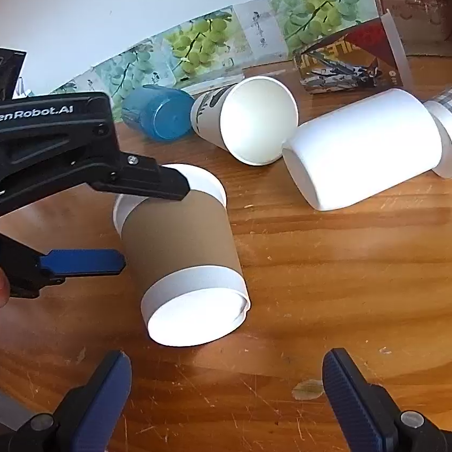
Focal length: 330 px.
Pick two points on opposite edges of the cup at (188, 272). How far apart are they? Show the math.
Actual size ≈ 7.6 cm
Opposite edges: (167, 200), (209, 342)
Apparent size = √((209 − 167)² + (342 − 200)²) = 148 px
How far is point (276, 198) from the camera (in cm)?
23.1
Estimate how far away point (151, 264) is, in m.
0.152
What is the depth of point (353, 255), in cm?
17.9
